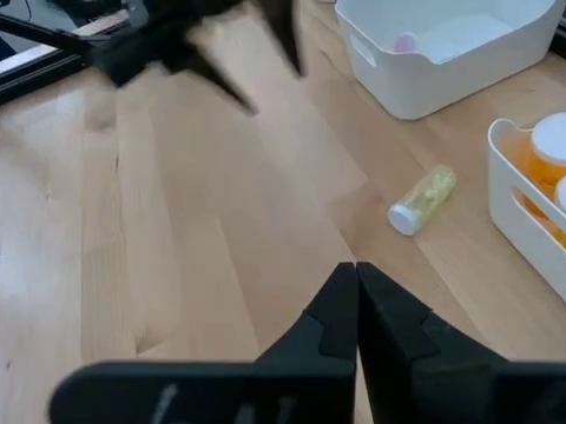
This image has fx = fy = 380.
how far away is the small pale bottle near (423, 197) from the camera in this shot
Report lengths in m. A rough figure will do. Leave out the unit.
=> 0.31
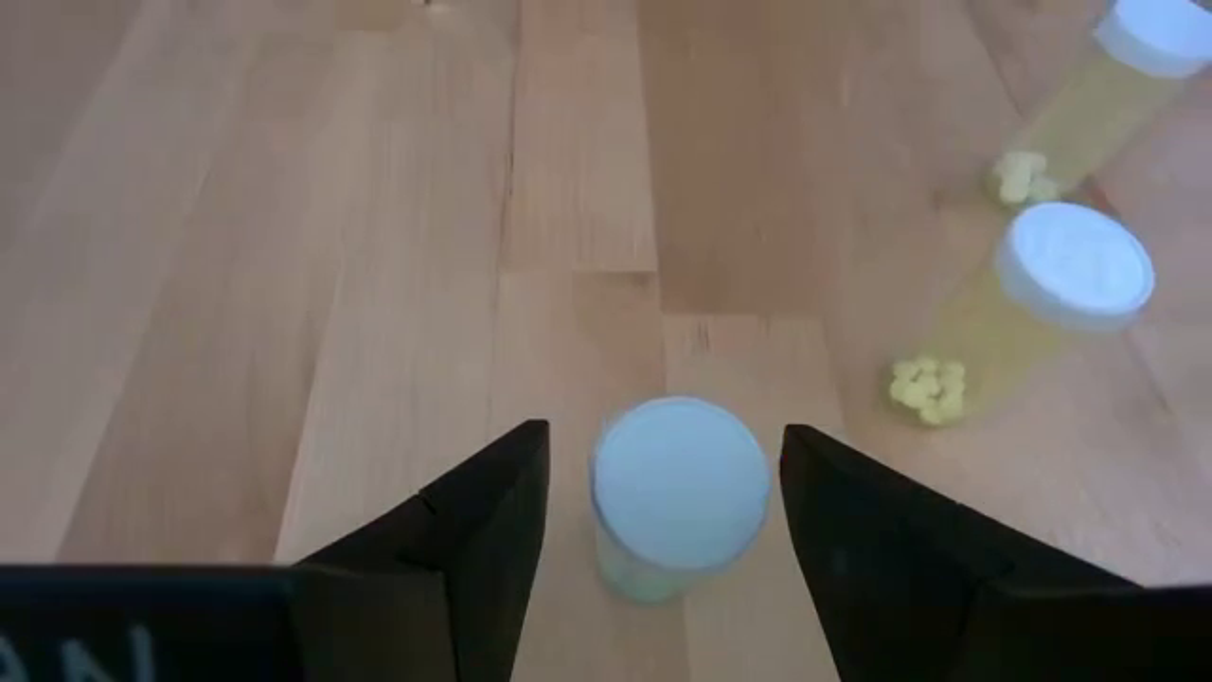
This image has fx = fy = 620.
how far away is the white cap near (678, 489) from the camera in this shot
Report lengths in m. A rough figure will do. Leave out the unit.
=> 0.09
